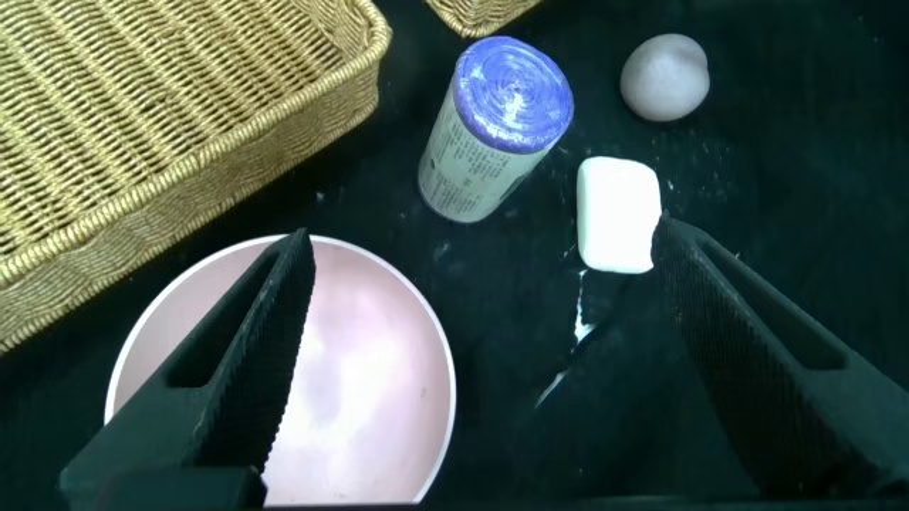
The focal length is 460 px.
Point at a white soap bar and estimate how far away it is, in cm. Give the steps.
Location: (619, 210)
Edges: (578, 215), (659, 215)
Apparent size = 659 − 578 = 81 px
Actual size ≈ 6.2 cm
Distance = focal length × actual size ÷ apparent size = 460 × 6.2 ÷ 81 = 35.2 cm
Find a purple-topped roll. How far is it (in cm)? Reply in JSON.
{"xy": [506, 112], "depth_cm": 22.3}
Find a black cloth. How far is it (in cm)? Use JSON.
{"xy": [781, 165], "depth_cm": 41.0}
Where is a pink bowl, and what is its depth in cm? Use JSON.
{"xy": [364, 432], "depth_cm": 26.7}
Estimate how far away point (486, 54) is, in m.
0.229
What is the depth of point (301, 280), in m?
0.111
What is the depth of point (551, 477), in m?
0.290
